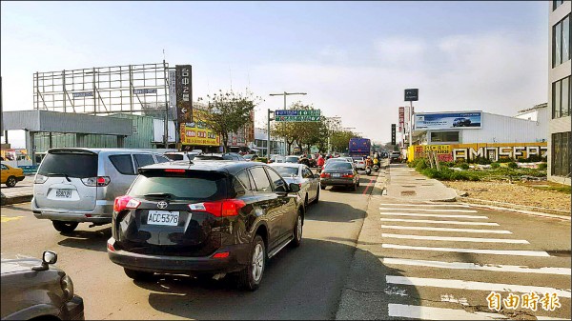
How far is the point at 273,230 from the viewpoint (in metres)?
5.91

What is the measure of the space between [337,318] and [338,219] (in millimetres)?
6837

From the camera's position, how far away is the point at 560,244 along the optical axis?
8.02 meters

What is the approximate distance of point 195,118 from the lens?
129 feet

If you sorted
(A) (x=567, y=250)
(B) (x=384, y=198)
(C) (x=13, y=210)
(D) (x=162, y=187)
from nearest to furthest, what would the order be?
(D) (x=162, y=187) → (A) (x=567, y=250) → (C) (x=13, y=210) → (B) (x=384, y=198)

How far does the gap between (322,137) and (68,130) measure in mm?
43021

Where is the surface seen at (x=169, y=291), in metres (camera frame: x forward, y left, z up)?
(4.98, 1.47, -1.66)

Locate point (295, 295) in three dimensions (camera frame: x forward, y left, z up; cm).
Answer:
(498, -11, -171)

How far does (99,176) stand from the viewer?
25.6 ft

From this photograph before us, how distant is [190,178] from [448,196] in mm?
13835

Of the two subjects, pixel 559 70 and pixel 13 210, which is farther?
pixel 559 70

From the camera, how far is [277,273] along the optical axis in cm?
595

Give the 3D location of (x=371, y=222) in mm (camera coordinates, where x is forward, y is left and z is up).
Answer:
(10797, -2332, -1694)

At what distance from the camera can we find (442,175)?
2508cm

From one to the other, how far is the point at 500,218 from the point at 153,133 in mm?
35509

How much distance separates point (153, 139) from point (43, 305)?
39.7m

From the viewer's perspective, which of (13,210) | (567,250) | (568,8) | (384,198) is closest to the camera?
(567,250)

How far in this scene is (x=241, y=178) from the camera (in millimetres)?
5305

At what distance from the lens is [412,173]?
109ft

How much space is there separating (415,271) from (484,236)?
3703mm

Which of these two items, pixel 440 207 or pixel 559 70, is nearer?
pixel 440 207

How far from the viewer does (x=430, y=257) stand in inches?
280
